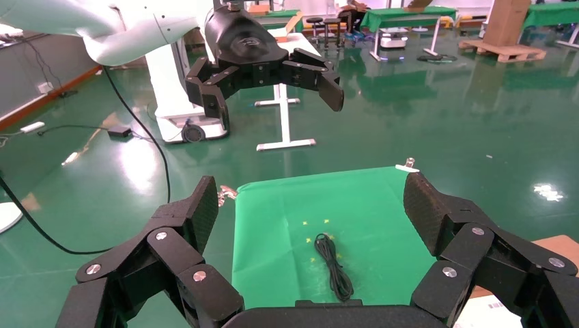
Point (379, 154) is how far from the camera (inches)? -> 49.6in
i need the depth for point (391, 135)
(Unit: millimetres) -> 1411mm
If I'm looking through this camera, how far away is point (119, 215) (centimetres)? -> 105.5cm
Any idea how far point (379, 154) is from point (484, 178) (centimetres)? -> 38.9cm
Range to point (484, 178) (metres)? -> 1.068m
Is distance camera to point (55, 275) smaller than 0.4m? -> no
